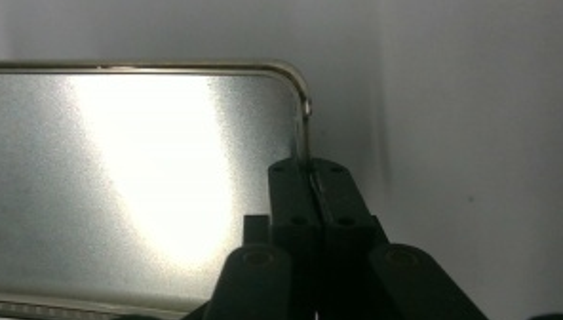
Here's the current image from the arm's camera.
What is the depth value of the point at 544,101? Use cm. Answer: 11.5 cm
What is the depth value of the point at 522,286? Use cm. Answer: 12.6 cm
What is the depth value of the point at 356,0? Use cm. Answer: 12.7 cm
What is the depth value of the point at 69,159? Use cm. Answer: 11.4 cm
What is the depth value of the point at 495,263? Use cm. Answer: 12.7 cm
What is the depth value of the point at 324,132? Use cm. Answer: 13.9 cm
